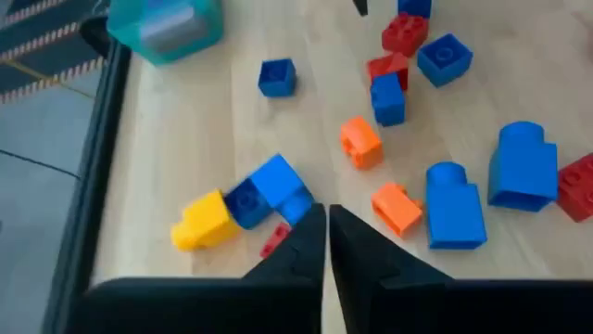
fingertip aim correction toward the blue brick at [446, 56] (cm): 11.8 to the right; 6.0 up
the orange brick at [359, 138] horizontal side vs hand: right
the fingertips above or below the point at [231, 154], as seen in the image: below
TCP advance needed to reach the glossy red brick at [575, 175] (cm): 8.3
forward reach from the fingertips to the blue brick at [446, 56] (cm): 18.3
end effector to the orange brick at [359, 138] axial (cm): 13.4
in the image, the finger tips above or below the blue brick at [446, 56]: below
